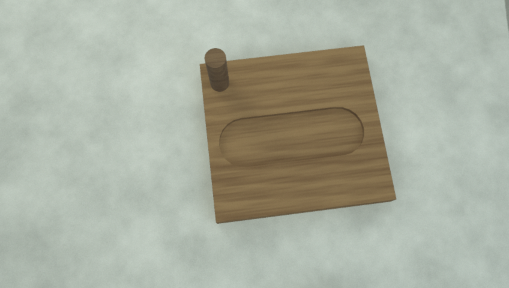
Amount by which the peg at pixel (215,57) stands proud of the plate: 60 millimeters
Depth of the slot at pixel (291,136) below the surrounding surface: 5 millimeters
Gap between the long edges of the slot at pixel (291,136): 52 millimeters
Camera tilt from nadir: 15°
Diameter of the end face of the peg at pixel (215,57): 20 millimeters
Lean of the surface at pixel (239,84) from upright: 90°
